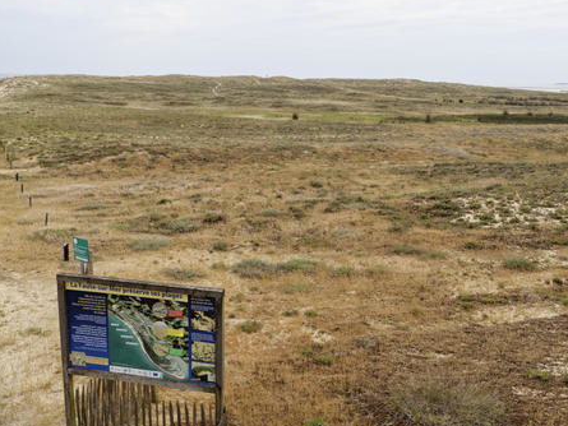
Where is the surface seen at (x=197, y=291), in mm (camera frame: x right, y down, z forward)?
(-1204, 1097, 7220)

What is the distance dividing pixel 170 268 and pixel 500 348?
36.4 ft

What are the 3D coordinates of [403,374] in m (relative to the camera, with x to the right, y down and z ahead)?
(2.66, 3.59, 11.43)

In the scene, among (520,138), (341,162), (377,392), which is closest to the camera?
(377,392)

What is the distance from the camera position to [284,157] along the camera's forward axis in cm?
4659

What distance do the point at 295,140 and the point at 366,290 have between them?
3973cm

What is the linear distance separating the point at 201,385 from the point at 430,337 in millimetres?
7809

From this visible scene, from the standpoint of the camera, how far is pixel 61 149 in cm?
4631

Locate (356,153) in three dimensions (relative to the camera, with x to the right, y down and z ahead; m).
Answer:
(6.69, -5.38, 48.71)

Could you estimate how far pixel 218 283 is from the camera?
1747 cm

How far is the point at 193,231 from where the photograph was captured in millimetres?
24069

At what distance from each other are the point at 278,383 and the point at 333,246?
1138 centimetres

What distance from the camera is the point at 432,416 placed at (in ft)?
31.6

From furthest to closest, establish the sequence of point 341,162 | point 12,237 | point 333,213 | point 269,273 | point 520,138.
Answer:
point 520,138 > point 341,162 > point 333,213 > point 12,237 > point 269,273

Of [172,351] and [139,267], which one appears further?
[139,267]

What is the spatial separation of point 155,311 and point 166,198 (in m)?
24.0

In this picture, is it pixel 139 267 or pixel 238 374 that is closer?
pixel 238 374

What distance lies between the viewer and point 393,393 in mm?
10533

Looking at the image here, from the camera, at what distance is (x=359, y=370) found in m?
11.7

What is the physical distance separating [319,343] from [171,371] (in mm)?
6214

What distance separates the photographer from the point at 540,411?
9.89 metres

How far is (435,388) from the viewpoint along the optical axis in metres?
10.4

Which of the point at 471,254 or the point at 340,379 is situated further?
the point at 471,254
